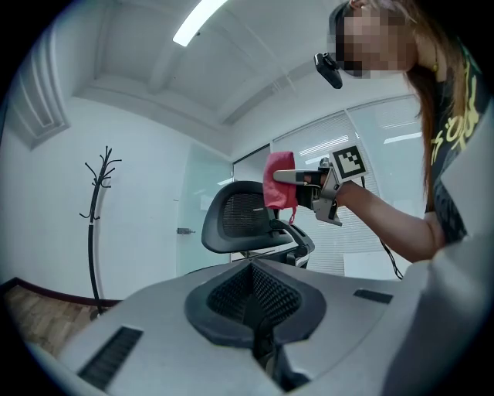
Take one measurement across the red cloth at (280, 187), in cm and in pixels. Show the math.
Actual size ~ 7.9 cm
Edges: (263, 189), (296, 186)
Apparent size = sqrt((296 - 263)**2 + (189 - 186)**2) = 33 px
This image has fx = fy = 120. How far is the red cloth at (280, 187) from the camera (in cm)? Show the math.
Depth = focal length * actual size / apparent size = 120 * 7.9 / 33 = 28.7 cm
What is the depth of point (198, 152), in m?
1.781
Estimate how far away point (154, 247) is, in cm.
113.2
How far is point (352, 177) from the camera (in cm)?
16.9
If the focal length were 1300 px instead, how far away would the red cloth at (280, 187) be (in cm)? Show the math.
Depth = focal length * actual size / apparent size = 1300 * 7.9 / 33 = 311.2 cm
